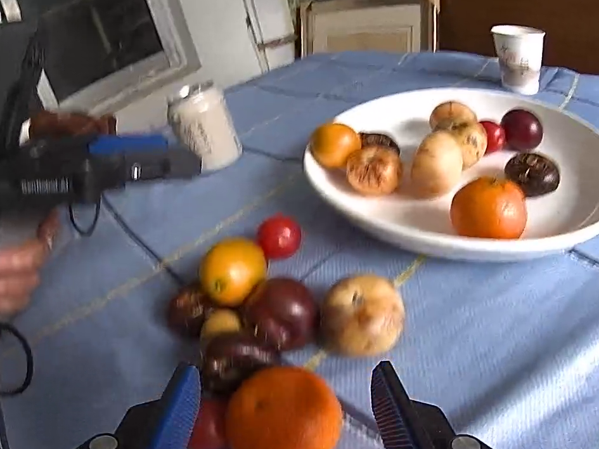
**Sorting objects by depth in ascending order, with depth measured from the camera, which comes last, the paper cup or the pale apple?**
The paper cup

**If the paper cup and the yellow-orange fruit at column 231, row 272 were packed into a tray keeping their left-to-right order from the photo, which end would the paper cup go in, left or right?**
Right

**With only leftward moves allowed in the camera's view, which of the pale apple or the yellow-orange fruit at column 231, row 272 should be moved to close the gap between them?**
The pale apple

**Would swinging the camera left bring the paper cup closer to the middle of the image?**
No

**If the camera focused exactly on the paper cup, would the pale apple be blurred because it lies behind the focus or in front of the focus?**
In front of the focus

